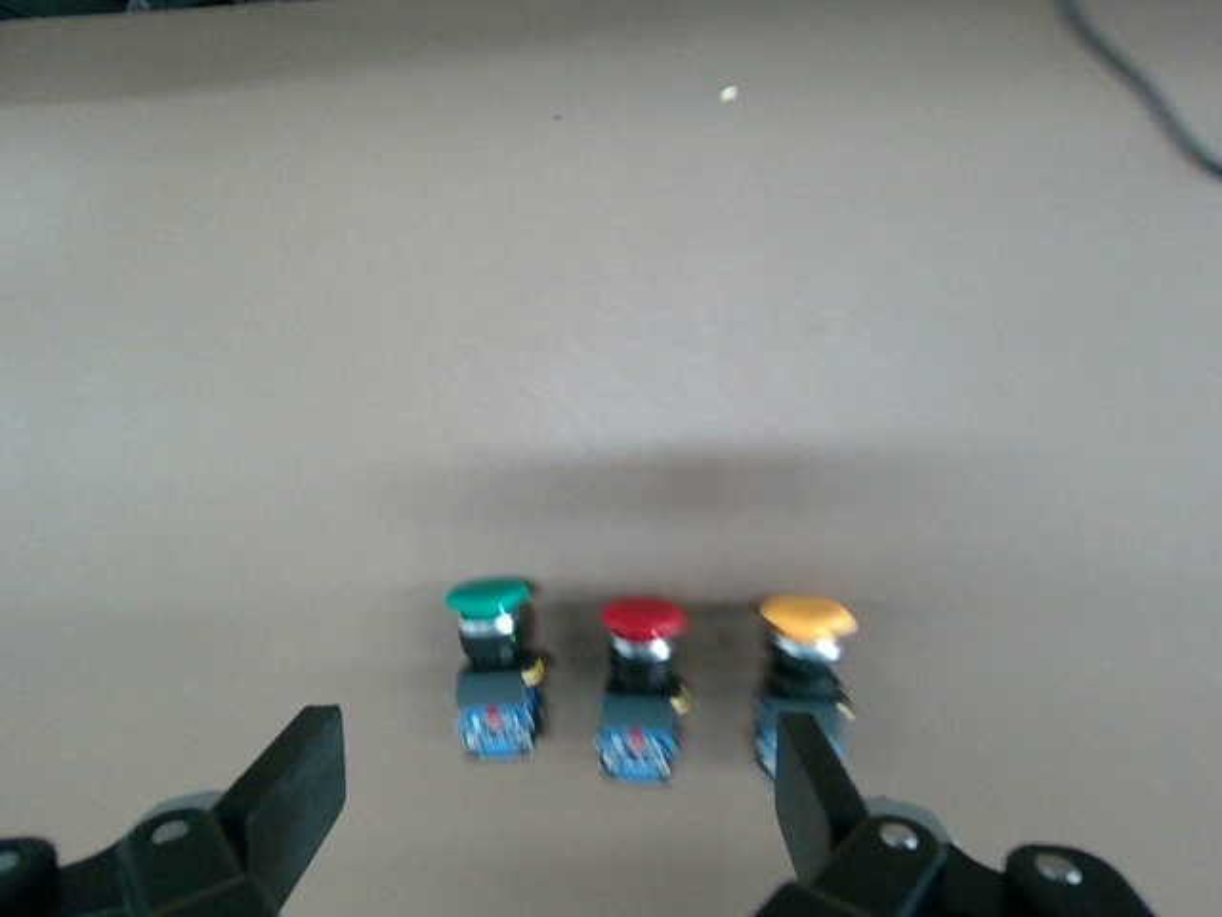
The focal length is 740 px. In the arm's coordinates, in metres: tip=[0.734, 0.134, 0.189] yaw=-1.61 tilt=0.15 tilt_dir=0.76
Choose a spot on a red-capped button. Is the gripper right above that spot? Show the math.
Red-capped button: at (638, 619)
Spot straight below the gripper: (634, 580)
Error right in the picture ≈ 0.004 m
Error up in the picture ≈ -0.014 m
Picture right, in the arm's axes = (cos(yaw), sin(yaw)) = (cos(-1.61), sin(-1.61)) = (-0.039, -0.999)
Picture up, in the arm's axes = (-sin(yaw), cos(yaw)) = (0.999, -0.039)
Move = error right * picture right + error up * picture up = 0.004 * (-0.039, -0.999) + (-0.014) * (0.999, -0.039) = (-0.014, -0.003) m
Target = tip + move = (0.734, 0.134) + (-0.014, -0.003) = (0.720, 0.131) m
Length of the move = sqrt((-0.014)^2 + (-0.003)^2) = 0.014 m
Lined up (within 0.02 m)? 0.014 < 0.02, so yes
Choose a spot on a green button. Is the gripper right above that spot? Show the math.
Green button: at (478, 600)
Spot straight below the gripper: (634, 580)
Error right in the picture ≈ -0.070 m
Error up in the picture ≈ -0.006 m
Picture right, in the arm's axes = (cos(yaw), sin(yaw)) = (cos(-1.61), sin(-1.61)) = (-0.039, -0.999)
Picture up, in the arm's axes = (-sin(yaw), cos(yaw)) = (0.999, -0.039)
Move = error right * picture right + error up * picture up = -0.070 * (-0.039, -0.999) + (-0.006) * (0.999, -0.039) = (-0.003, 0.070) m
Target = tip + move = (0.734, 0.134) + (-0.003, 0.070) = (0.731, 0.204) m
Length of the move = sqrt((-0.003)^2 + 0.070^2) = 0.070 m
Lined up (within 0.02 m)? 0.070 >= 0.02, so no
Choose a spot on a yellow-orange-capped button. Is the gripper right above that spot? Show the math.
Yellow-orange-capped button: at (804, 619)
Spot straight below the gripper: (634, 580)
Error right in the picture ≈ 0.078 m
Error up in the picture ≈ -0.014 m
Picture right, in the arm's axes = (cos(yaw), sin(yaw)) = (cos(-1.61), sin(-1.61)) = (-0.039, -0.999)
Picture up, in the arm's axes = (-sin(yaw), cos(yaw)) = (0.999, -0.039)
Move = error right * picture right + error up * picture up = 0.078 * (-0.039, -0.999) + (-0.014) * (0.999, -0.039) = (-0.017, -0.077) m
Target = tip + move = (0.734, 0.134) + (-0.017, -0.077) = (0.717, 0.057) m
Length of the move = sqrt((-0.017)^2 + (-0.077)^2) = 0.079 m
Lined up (within 0.02 m)? 0.079 >= 0.02, so no
